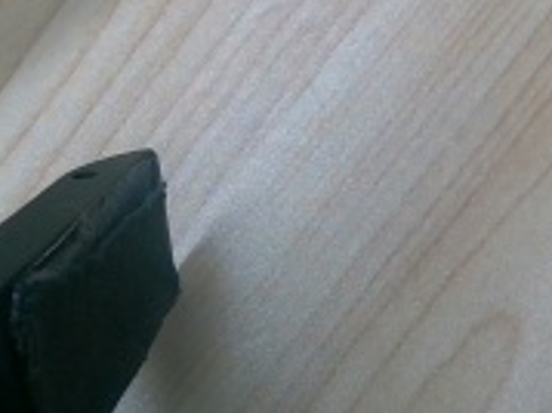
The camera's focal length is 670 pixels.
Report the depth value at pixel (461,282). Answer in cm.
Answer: 9.7 cm
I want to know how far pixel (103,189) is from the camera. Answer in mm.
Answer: 82 mm
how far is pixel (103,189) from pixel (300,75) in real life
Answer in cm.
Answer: 4.6 cm
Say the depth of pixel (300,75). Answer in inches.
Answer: 4.6 in
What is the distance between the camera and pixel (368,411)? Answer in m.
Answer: 0.092 m
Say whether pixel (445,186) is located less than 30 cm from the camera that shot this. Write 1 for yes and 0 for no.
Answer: 1
